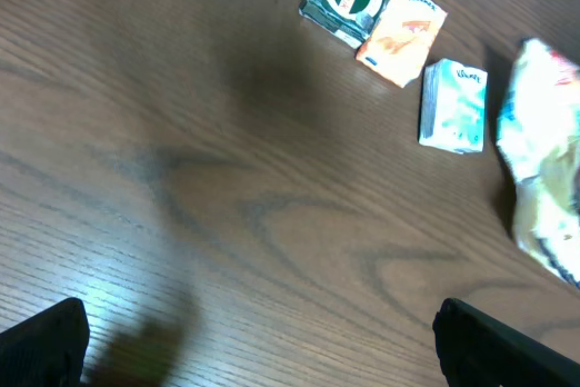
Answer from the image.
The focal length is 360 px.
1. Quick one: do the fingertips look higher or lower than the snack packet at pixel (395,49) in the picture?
lower
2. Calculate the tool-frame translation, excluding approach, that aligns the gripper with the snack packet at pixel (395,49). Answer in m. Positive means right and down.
+0.115, -0.048
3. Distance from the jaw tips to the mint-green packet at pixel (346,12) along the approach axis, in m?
0.254
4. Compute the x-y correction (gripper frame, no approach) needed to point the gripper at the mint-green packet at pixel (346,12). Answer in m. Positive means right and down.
+0.072, -0.076
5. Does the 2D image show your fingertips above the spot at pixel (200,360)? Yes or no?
yes
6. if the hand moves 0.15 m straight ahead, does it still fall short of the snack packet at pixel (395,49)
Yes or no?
yes
